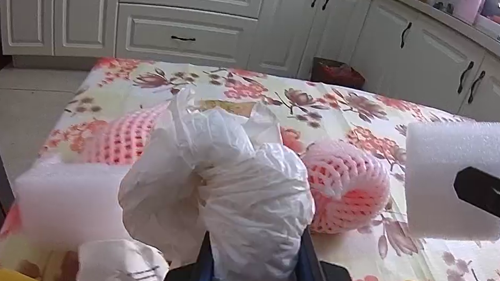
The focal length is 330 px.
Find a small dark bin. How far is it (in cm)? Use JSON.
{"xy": [331, 71], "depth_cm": 159.5}
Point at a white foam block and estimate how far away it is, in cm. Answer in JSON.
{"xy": [440, 150], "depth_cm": 17.0}
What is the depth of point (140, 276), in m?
0.167
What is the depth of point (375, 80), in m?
1.554
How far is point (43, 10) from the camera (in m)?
1.355
